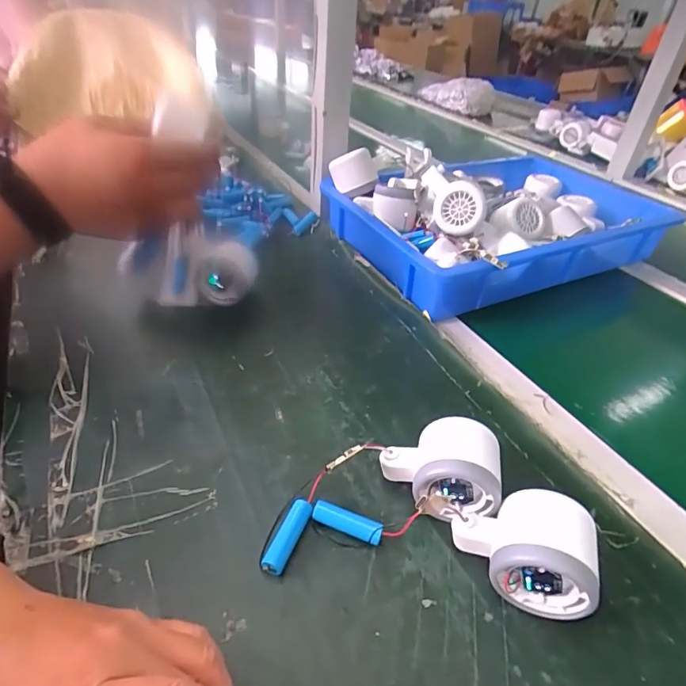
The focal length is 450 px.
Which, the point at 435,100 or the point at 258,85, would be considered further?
the point at 258,85

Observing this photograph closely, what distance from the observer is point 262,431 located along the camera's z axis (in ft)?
1.25

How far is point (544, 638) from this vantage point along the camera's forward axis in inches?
10.68

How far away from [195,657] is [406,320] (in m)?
0.36

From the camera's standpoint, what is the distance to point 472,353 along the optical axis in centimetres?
47.5

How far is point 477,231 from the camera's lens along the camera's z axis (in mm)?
512

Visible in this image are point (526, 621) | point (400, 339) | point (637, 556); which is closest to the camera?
point (526, 621)

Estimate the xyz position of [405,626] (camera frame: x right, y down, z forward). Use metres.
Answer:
(0.038, 0.171, 0.272)

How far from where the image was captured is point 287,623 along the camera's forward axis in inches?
10.56

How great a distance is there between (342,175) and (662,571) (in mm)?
547

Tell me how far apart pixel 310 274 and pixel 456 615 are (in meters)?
0.40

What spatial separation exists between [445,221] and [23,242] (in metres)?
0.40

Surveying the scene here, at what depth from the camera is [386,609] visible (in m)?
0.28

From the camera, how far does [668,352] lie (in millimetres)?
704

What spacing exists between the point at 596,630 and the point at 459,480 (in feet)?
0.38

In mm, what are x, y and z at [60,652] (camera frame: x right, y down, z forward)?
(-122, 133, 195)

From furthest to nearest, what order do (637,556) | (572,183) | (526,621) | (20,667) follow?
(572,183) → (637,556) → (526,621) → (20,667)

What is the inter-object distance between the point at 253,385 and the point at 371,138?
78.6cm

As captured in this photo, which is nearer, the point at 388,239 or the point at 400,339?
the point at 400,339

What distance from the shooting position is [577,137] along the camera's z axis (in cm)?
107.4

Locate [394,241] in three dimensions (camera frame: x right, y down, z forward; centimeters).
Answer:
(6.0, -11.7, 52.2)

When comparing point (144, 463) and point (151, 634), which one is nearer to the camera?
point (151, 634)

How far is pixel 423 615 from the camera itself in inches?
10.96
